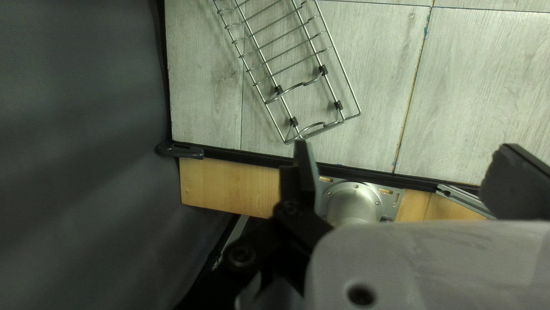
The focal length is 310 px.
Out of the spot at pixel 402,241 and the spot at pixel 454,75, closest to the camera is the spot at pixel 402,241.
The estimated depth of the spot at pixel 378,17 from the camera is 0.514m.
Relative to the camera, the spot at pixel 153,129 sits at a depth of 0.626m.
